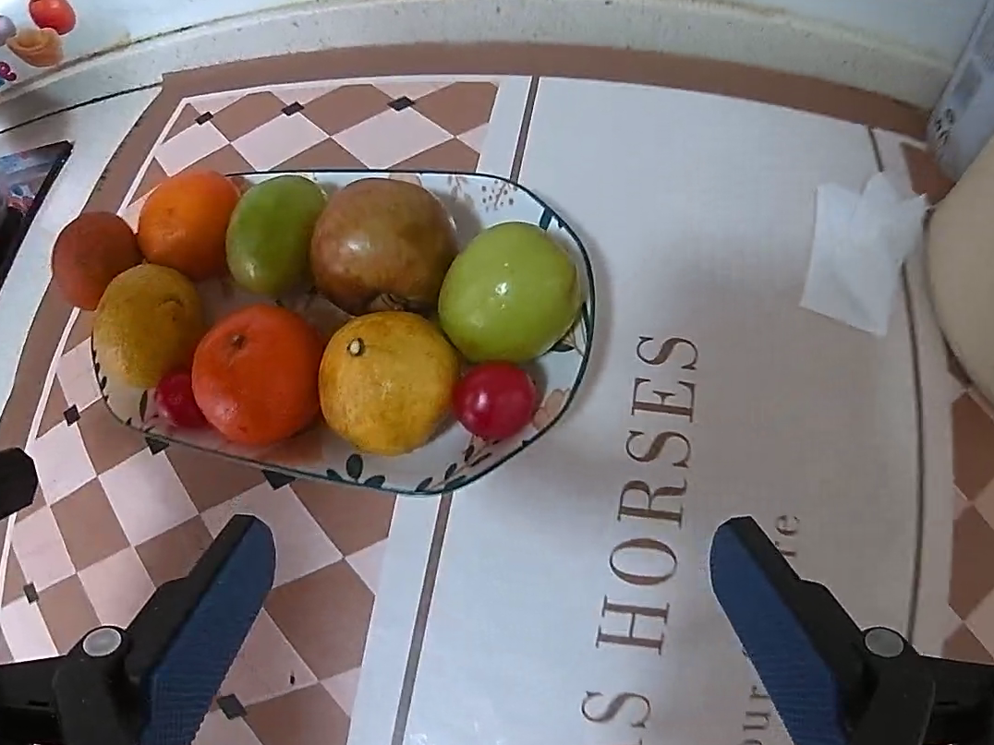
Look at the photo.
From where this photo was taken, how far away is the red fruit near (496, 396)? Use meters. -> Depth: 0.22 meters.
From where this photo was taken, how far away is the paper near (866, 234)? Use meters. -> Depth: 0.24 meters.
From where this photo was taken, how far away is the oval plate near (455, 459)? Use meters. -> Depth: 0.23 meters.
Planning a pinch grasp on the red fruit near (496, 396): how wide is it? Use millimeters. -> Roughly 31 millimeters.
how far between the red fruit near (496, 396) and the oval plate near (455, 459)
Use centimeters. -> Roughly 3 centimeters in a straight line.
